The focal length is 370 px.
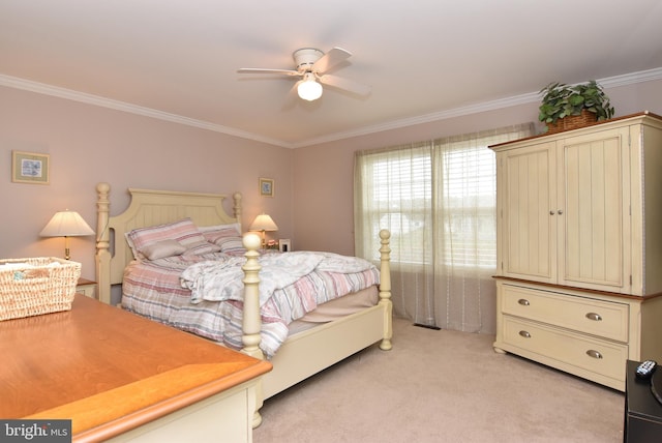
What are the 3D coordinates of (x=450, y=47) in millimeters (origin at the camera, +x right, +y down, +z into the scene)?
(823, -1200, 2537)

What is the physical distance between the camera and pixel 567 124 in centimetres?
275

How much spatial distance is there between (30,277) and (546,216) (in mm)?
3081

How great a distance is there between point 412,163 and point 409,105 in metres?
0.69

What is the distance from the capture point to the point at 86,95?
340 centimetres

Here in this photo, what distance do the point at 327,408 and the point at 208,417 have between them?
70.2 inches

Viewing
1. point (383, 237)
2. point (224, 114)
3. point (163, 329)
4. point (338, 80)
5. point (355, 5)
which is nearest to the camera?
point (163, 329)

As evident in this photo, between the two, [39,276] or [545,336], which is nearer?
[39,276]

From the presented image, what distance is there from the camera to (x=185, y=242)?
3.74m

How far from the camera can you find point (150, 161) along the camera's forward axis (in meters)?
3.90

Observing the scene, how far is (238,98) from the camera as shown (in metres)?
3.52

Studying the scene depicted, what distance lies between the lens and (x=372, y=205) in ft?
15.0

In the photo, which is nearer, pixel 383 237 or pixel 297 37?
pixel 297 37

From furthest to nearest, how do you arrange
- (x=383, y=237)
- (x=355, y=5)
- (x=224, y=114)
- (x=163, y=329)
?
1. (x=224, y=114)
2. (x=383, y=237)
3. (x=355, y=5)
4. (x=163, y=329)

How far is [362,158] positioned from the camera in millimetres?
4641

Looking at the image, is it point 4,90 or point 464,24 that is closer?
point 464,24

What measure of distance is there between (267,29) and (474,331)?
11.0ft

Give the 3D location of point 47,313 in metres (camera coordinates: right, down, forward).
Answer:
(-0.85, 0.27, 1.11)

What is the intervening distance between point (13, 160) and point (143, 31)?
1.75m

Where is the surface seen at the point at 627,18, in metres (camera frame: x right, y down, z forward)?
(1.75, -1.20, 2.18)

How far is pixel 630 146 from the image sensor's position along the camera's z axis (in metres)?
2.36

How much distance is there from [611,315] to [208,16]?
317cm

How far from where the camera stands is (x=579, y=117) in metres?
2.71
